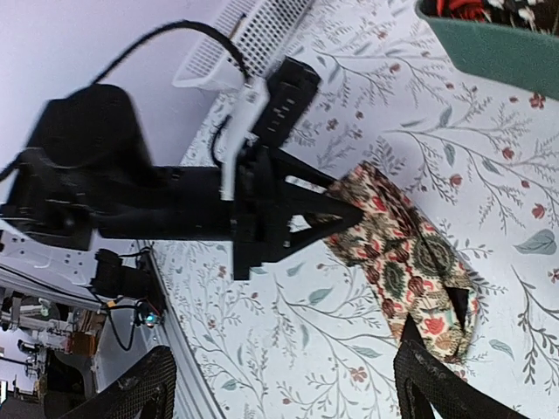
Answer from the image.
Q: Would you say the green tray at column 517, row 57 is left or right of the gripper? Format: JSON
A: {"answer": "right"}
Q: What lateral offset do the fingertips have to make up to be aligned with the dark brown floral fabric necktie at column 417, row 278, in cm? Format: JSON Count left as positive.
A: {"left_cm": -10.4}
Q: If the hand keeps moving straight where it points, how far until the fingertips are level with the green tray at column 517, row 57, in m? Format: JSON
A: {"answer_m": 0.128}
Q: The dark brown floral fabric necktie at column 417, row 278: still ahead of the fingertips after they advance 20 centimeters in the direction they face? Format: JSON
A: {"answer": false}
